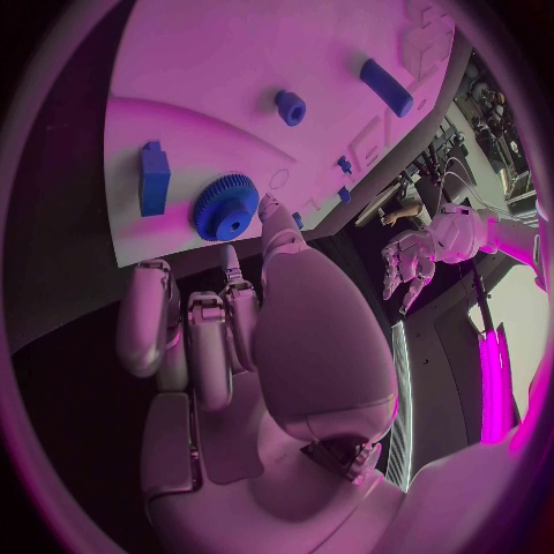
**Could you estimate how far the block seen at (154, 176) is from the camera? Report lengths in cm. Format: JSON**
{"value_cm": 5.0}

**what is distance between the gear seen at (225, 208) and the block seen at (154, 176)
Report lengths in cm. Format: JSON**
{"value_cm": 6.5}

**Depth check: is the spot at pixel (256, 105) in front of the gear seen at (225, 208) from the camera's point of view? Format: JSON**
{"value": true}

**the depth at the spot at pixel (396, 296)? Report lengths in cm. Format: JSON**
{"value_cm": 205.1}

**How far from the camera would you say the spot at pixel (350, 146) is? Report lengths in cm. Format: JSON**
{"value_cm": 16.2}

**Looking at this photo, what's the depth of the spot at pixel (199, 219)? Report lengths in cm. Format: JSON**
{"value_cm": 11.0}

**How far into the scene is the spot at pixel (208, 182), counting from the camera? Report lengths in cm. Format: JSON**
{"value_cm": 10.3}

